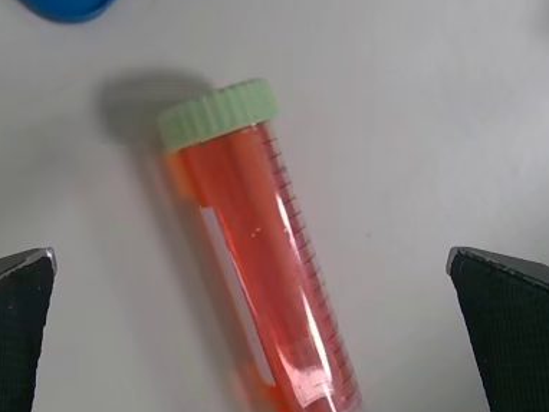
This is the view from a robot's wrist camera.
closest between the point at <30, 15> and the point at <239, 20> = the point at <30, 15>
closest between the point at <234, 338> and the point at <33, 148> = the point at <33, 148>
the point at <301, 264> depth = 17 cm
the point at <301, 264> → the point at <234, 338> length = 3 cm
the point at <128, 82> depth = 17 cm
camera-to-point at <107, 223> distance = 17 cm
